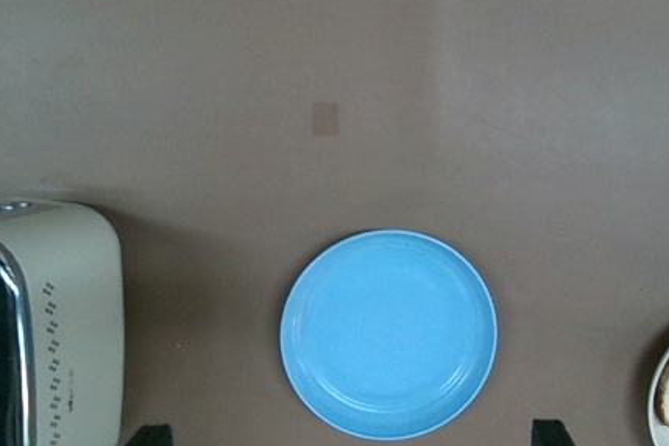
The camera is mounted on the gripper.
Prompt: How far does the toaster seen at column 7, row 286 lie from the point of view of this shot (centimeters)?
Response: Estimated at 36.6 cm.

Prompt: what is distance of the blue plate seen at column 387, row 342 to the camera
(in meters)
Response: It's 0.568 m away.

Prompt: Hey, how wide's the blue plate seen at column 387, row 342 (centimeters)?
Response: The blue plate seen at column 387, row 342: about 19.9 cm.

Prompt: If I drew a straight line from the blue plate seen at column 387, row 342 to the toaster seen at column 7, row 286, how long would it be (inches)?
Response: They're about 12.4 in apart.

